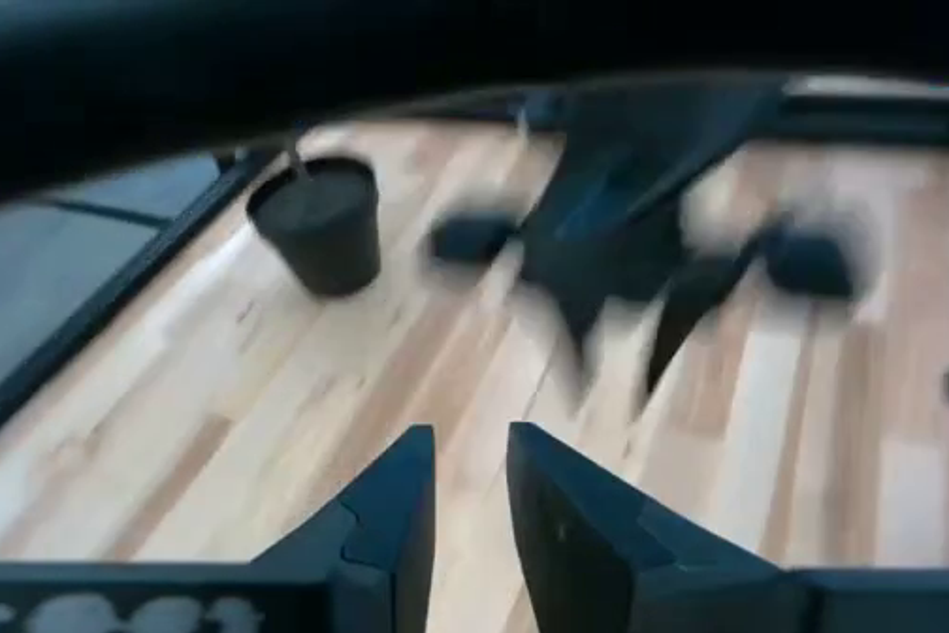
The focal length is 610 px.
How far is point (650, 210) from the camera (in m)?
0.215
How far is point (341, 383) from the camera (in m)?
0.517
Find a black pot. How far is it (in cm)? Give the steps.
Location: (313, 213)
Opposite edges: (303, 179), (358, 288)
Apparent size = sqrt((358 - 303)^2 + (288 - 179)^2) = 122 px
Real size: about 11.6 cm
Distance from the camera = focal length * real size / apparent size = 610 * 11.6 / 122 = 58.0 cm
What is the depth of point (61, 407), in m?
0.566
